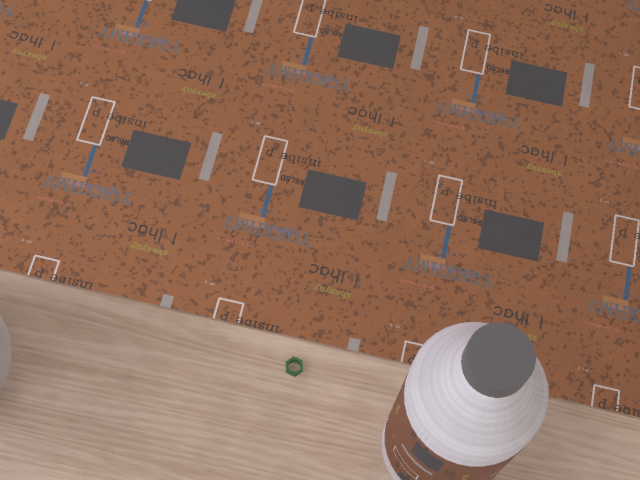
**Question:** distance from camera to the spot at x=257, y=195 in millimeters? No need to be exact. Digits only.
**Answer:** 1491

**Question:** distance from camera to the bottle near x=466, y=404 in millimeters? No need to be exact. Digits only.
**Answer:** 489

**Question:** distance from camera to the spot at x=307, y=313 in millimeters? No need to be exact. Digits only.
**Answer:** 1427

**Question:** distance from camera to the spot at x=533, y=389 in millimeters? No need to be exact. Digits only.
**Answer:** 500

**Question:** distance from camera to the spot at x=427, y=103 in millimeters? No need to be exact. Digits only.
**Answer:** 1565

**Question:** distance from camera to the spot at x=1, y=373 in millimeters? No need to be exact. Digits only.
**Answer:** 613

**Question:** Estimate depth: the spot at x=523, y=405. Measure in millimeters. No need to be exact. Digits only.
**Answer:** 494

